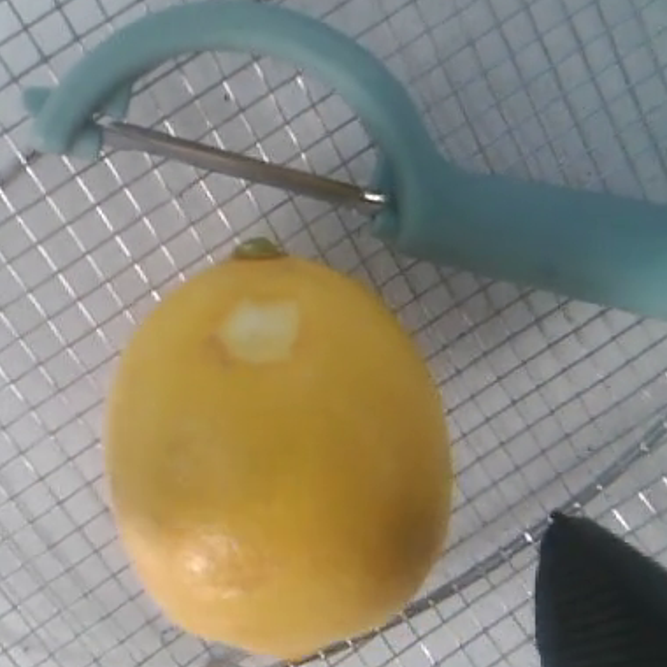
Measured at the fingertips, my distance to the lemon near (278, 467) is 1.6 cm.
